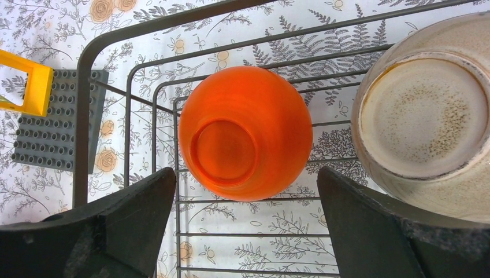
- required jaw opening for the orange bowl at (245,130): 100 mm.
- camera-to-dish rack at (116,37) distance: 168 mm.
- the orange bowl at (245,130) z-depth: 157 mm.
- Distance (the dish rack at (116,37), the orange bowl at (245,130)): 109 mm.
